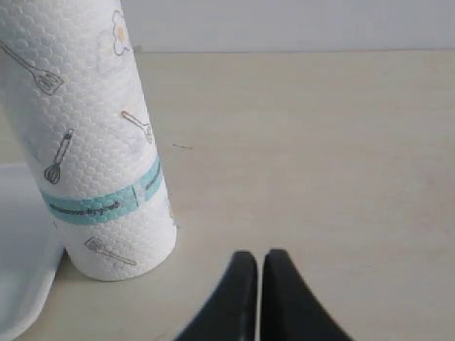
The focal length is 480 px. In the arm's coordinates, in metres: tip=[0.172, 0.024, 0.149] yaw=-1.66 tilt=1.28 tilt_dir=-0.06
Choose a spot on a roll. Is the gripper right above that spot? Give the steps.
Roll: pixel (76, 108)
Where the gripper would land: below the picture
Gap right in the picture ~ -0.105 m
Gap up in the picture ~ 0.150 m
Picture right, in the arm's axes = (cos(yaw), sin(yaw)) = (cos(-1.66), sin(-1.66)) = (-0.089, -0.996)
Picture up, in the arm's axes = (-sin(yaw), cos(yaw)) = (0.996, -0.089)
Move = gap right * picture right + gap up * picture up = -0.105 * (-0.089, -0.996) + 0.150 * (0.996, -0.089) = (0.159, 0.091) m
Goal = tip + move = (0.172, 0.024) + (0.159, 0.091) = (0.331, 0.115) m
Length of the move = sqrt(0.159**2 + 0.091**2) = 0.183 m
Lined up (within 0.02 m)? 0.183 >= 0.02, so no
